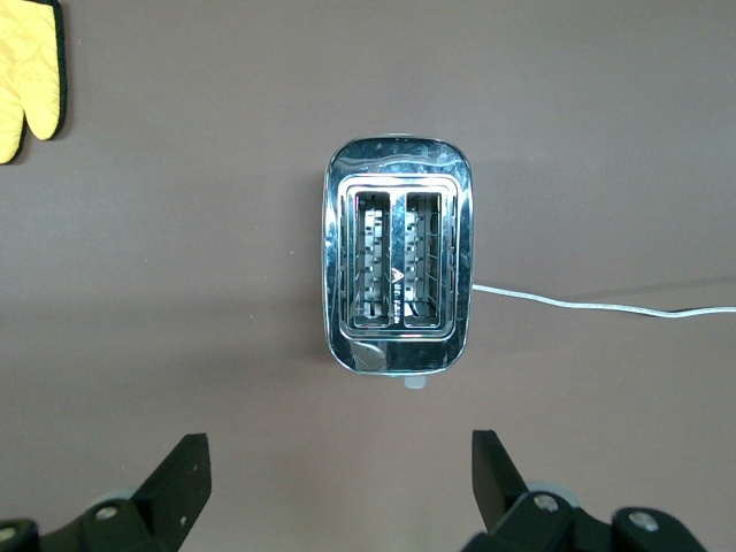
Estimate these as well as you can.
The camera depth at the point at (300, 431) is 66.4 cm.
The camera depth at the point at (476, 401) is 66.0 cm.
The point at (244, 437) has a depth from the camera of 66.5 cm.
The distance separating the point at (300, 431) and the point at (541, 222) is roughly 46.5 cm.
The point at (513, 268) and the point at (244, 437) sit about 46.9 cm from each other.
Seen from the camera, the point at (546, 74) lies at a depth of 60.6 cm.
The point at (541, 222) is at a depth of 62.9 cm.
The distance between the lens and the point at (262, 495) is 67.5 cm.
